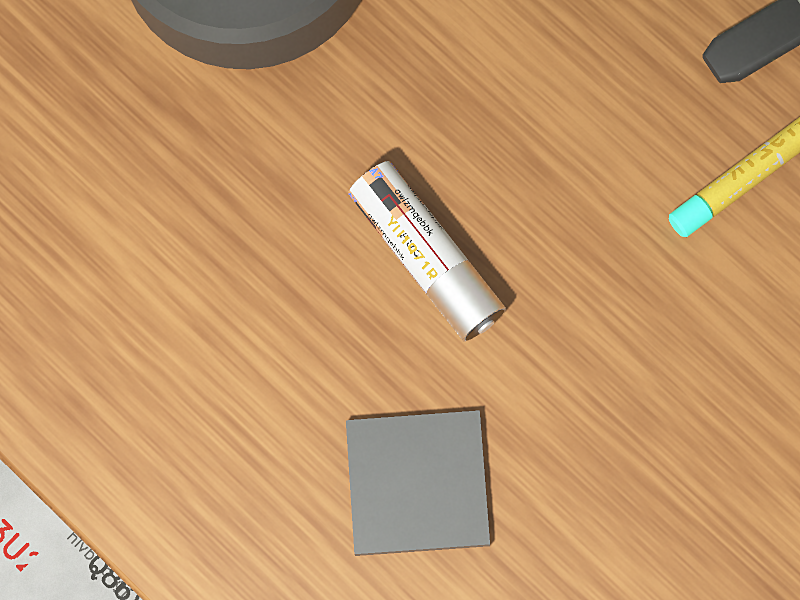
From this photo, how wide is the tile? Report lengths in cm.

4.5

Give your best guess for how wide the battery is. Report lengths in cm.

1.8

Please estimate the real-world length of the battery, taking its longest visible dimension. Report lengths in cm.

6.7

What is the distance between the camera and the battery? Report lengths in cm.

78.1

